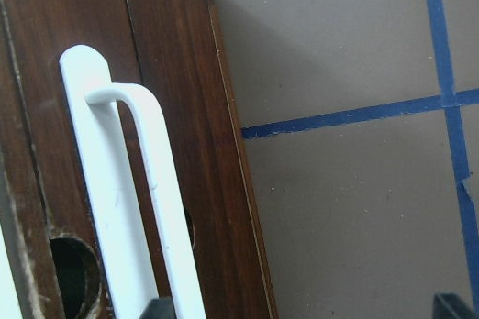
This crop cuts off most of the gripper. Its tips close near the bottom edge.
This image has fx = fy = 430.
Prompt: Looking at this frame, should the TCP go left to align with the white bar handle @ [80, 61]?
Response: yes

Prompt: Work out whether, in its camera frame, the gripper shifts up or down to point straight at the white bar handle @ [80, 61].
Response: up

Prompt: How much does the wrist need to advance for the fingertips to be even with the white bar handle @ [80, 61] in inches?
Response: ~0.7 inches

